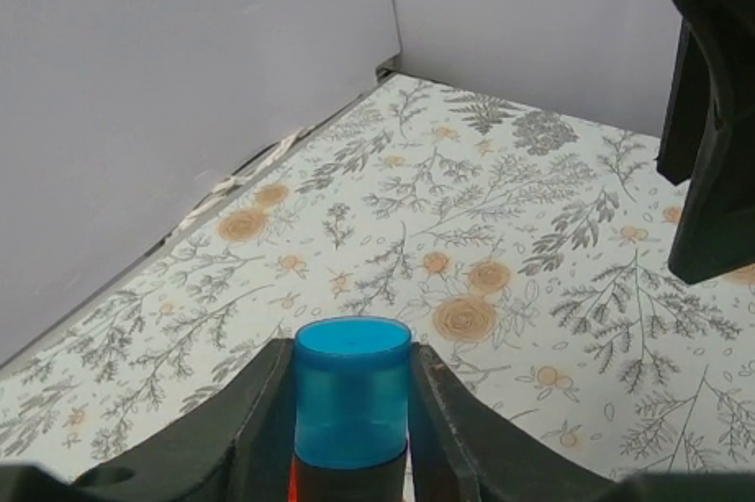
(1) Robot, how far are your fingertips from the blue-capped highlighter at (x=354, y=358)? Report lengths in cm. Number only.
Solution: 1.5
